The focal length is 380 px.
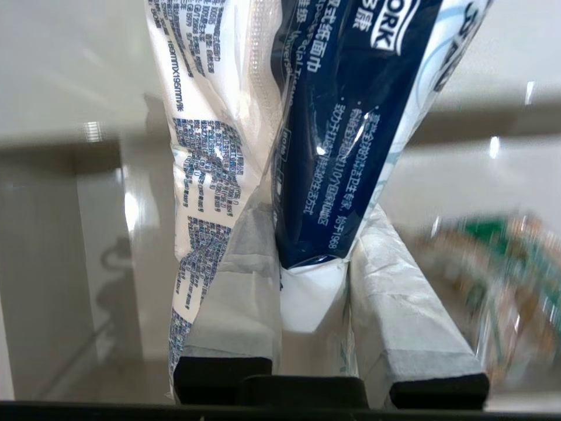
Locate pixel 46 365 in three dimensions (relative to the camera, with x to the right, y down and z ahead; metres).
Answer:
(-0.244, 0.161, 0.383)

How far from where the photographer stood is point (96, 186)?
482mm

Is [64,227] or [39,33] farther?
[64,227]

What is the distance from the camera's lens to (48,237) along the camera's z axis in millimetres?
411

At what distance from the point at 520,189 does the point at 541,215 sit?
43 millimetres

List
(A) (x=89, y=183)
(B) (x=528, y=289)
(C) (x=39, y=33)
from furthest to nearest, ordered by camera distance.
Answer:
(A) (x=89, y=183) → (B) (x=528, y=289) → (C) (x=39, y=33)

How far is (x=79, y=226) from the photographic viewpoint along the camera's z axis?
1.568 ft

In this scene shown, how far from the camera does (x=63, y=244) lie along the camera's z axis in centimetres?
43.8

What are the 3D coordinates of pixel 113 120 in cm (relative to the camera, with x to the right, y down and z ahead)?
(-12.2, -6.5, 27.5)

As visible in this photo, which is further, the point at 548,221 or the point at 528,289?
the point at 548,221

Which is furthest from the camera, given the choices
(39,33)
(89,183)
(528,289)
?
(89,183)

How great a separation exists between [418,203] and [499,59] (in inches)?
9.05

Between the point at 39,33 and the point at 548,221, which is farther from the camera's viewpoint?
the point at 548,221

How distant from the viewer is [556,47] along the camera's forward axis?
0.898 feet

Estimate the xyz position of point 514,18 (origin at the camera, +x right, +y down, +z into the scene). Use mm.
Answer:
(167, -137, 273)

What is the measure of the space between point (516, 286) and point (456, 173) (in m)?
0.16

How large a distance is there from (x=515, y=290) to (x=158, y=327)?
0.41 m

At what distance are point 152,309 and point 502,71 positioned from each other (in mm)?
452

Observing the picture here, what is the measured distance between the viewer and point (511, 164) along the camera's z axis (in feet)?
1.57

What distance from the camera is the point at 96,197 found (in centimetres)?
48.2

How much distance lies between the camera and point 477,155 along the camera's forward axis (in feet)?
1.57

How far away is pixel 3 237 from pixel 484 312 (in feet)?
1.52

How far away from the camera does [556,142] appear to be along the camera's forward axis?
0.48m
